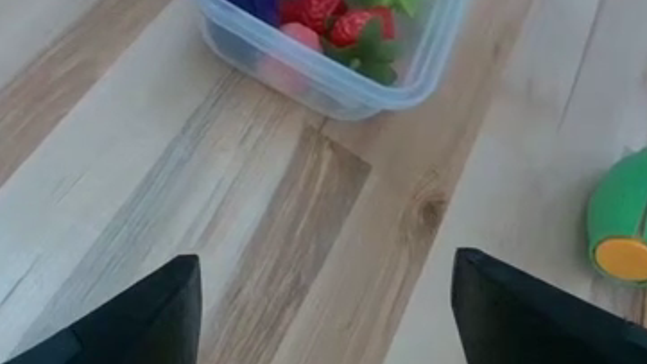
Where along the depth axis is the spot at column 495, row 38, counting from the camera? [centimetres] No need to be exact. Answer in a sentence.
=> Along the camera's viewing axis, the spot at column 495, row 38 is 37 centimetres out.
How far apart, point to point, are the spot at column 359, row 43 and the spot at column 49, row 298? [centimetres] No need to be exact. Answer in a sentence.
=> The vector from the spot at column 359, row 43 to the spot at column 49, row 298 has a length of 17 centimetres.
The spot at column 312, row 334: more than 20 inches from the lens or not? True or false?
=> false
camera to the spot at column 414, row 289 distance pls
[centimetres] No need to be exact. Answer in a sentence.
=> The camera sees the spot at column 414, row 289 at a depth of 28 centimetres.
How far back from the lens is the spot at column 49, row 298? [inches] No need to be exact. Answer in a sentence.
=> From the lens, the spot at column 49, row 298 is about 9 inches away.
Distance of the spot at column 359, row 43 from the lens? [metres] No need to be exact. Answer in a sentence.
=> Seen from the camera, the spot at column 359, row 43 lies at a depth of 0.27 metres.
